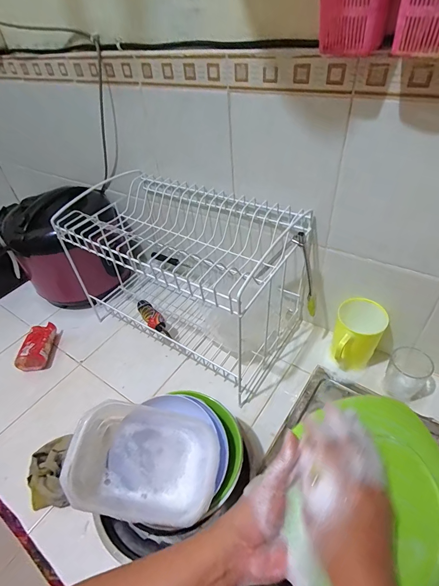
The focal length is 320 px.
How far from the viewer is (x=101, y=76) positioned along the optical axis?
63.0cm

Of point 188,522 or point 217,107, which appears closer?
point 188,522

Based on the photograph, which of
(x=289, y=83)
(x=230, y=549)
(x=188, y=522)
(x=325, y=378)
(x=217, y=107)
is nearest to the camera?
(x=230, y=549)

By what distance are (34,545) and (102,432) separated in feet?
0.732

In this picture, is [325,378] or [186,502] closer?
[186,502]

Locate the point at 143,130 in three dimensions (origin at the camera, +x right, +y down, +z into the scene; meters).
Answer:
(-0.158, -0.338, 0.676)

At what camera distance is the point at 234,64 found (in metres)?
0.486

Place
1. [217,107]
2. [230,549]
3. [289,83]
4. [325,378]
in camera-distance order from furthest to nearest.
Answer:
1. [325,378]
2. [217,107]
3. [289,83]
4. [230,549]

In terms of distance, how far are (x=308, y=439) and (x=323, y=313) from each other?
1.332ft

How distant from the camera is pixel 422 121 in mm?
403

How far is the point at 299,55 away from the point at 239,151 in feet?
0.569

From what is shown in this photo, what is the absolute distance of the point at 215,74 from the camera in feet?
1.681

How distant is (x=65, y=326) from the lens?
0.823m

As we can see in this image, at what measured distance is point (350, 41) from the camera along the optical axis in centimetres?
36.1

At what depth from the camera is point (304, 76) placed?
1.449 feet

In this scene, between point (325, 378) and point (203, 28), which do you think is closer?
point (203, 28)

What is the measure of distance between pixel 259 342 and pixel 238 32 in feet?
1.707

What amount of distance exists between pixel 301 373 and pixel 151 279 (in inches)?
18.21

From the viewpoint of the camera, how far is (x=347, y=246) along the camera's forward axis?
576mm

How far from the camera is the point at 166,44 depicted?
527mm

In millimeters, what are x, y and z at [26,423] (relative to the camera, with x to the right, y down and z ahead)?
(-383, 257, 642)

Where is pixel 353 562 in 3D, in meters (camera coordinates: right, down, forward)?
(0.109, 0.220, 0.265)

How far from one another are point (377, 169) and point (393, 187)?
3.8 centimetres
